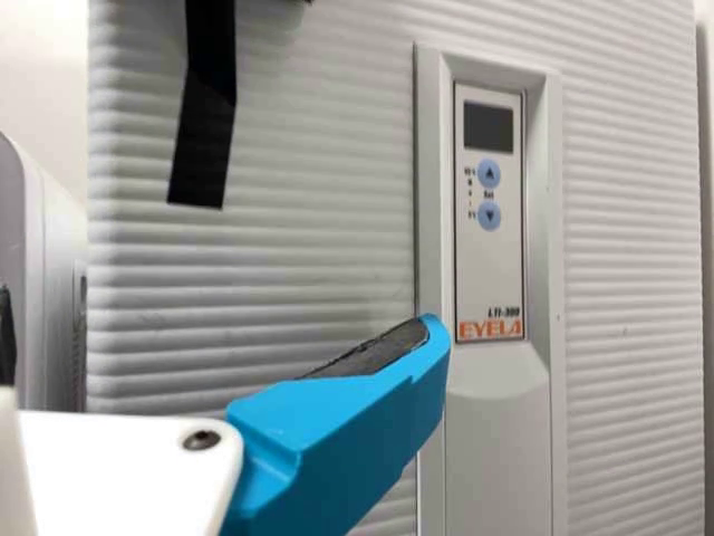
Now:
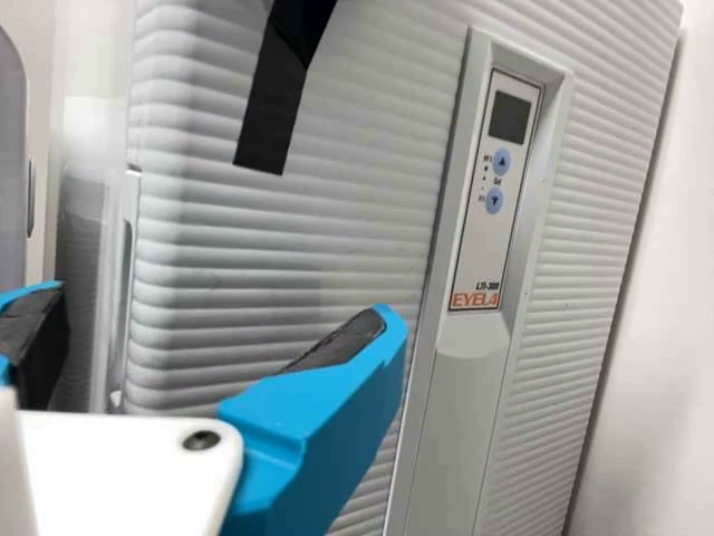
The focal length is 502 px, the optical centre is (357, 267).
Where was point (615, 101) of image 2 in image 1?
[625, 93]
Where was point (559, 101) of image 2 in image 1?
[546, 103]
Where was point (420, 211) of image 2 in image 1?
[393, 234]
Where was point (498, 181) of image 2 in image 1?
[489, 194]
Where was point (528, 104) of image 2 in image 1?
[509, 111]
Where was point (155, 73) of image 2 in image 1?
[86, 130]
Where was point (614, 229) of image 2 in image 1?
[670, 237]
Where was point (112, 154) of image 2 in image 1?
[78, 219]
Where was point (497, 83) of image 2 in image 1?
[462, 94]
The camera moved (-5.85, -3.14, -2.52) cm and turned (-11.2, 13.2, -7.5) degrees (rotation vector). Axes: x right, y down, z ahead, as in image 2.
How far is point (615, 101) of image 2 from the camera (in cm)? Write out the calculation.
In image 1: (625, 93)
Lens distortion: small
With the camera's turn undone = (625, 93) rotated by (11.2, -13.2, 7.5) degrees = (531, 27)
Disparity in x = 531 - 615 = -84 px
Pixels from centre = 531 - 357 = 174 px
Depth = (focal length · move right - pixels from centre · move ahead) / disparity = (502 · (-5.85) - 174 · (-2.52)) / (-84) = (-2936.7 - (-438.48)) / (-84) = -2498.22 / (-84) = 29.7 cm
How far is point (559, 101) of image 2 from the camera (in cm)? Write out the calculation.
In image 1: (546, 103)
Lens distortion: small
With the camera's turn undone = (546, 103) rotated by (11.2, -13.2, 7.5) degrees = (458, 20)
Disparity in x = 458 - 559 = -101 px
Pixels from centre = 458 - 357 = 101 px
Depth = (focal length · move right - pixels from centre · move ahead) / disparity = (502 · (-5.85) - 101 · (-2.52)) / (-101) = (-2936.7 - (-254.52)) / (-101) = -2682.18 / (-101) = 26.6 cm
